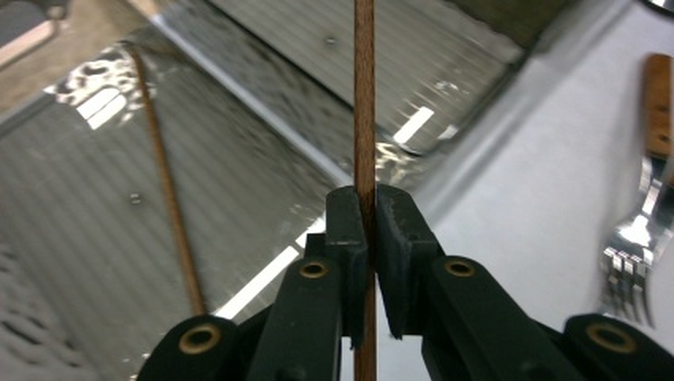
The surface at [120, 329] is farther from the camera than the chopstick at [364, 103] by 0.11 m.
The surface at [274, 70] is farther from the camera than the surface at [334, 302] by 0.20 m.
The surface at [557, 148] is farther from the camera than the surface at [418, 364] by 0.05 m.
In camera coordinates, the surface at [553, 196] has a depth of 0.22 m.
